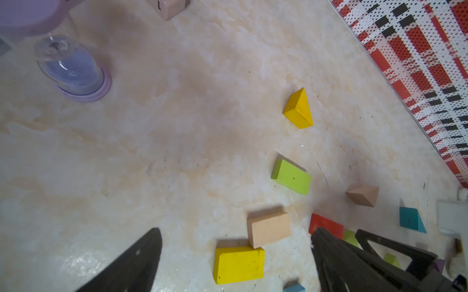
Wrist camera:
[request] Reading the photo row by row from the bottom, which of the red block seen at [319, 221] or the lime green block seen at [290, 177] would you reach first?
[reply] the red block
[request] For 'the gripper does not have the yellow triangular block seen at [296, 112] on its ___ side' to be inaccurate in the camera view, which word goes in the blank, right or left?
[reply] right
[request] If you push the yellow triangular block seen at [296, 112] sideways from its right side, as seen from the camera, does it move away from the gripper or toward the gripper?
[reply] toward the gripper
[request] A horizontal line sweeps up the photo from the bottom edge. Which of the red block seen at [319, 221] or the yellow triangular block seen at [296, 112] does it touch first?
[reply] the red block
